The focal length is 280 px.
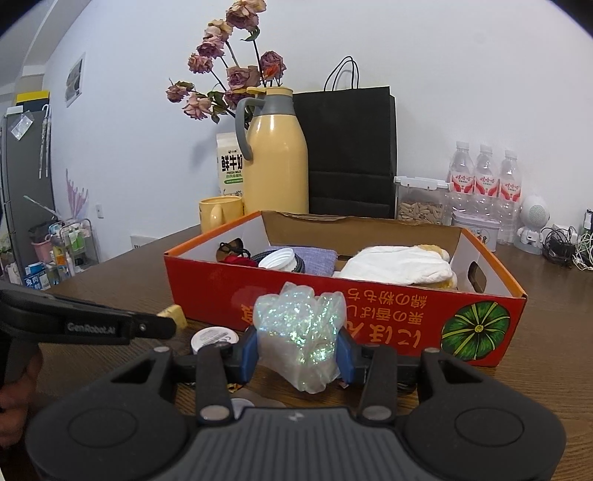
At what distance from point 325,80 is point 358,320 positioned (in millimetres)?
671

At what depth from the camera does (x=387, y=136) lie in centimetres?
50.3

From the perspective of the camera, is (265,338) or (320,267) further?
(320,267)

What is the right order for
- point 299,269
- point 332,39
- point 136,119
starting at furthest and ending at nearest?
point 136,119 > point 332,39 > point 299,269

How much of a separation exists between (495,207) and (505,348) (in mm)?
475

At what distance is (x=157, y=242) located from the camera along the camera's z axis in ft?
1.813

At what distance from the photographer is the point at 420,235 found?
0.377 metres

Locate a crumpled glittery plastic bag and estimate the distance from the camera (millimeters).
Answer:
[302,333], 131 millimeters

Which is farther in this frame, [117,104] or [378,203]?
[117,104]

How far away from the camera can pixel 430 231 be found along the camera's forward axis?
1.213 feet

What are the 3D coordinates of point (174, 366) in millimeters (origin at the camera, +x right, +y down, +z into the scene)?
(-43, 35, 85)

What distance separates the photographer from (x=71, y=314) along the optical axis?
0.101 meters

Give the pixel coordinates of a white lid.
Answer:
[277, 259]

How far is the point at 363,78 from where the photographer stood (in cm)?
56.8

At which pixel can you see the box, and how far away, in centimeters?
[389, 318], 19.6 centimeters

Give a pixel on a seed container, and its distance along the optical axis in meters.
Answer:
(420,202), 0.512 meters

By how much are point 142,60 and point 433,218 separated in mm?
1333

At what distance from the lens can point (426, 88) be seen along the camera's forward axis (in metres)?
0.511

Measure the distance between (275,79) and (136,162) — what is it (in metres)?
0.861

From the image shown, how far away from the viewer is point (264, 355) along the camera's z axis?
0.445 ft

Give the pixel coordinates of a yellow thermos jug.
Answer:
(275, 163)

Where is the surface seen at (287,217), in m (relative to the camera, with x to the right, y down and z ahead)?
(-0.016, -0.078, 0.434)
